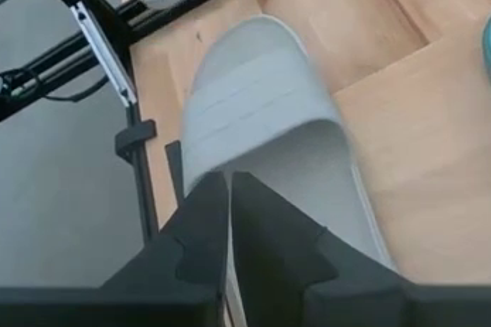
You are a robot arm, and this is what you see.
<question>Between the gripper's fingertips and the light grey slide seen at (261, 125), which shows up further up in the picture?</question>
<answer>the light grey slide seen at (261, 125)</answer>
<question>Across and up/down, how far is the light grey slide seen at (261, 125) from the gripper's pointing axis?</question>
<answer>right by 2.8 centimetres, down by 4.3 centimetres</answer>
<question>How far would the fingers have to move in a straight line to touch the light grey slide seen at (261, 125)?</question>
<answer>14.9 centimetres</answer>
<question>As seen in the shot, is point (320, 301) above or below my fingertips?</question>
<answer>below</answer>
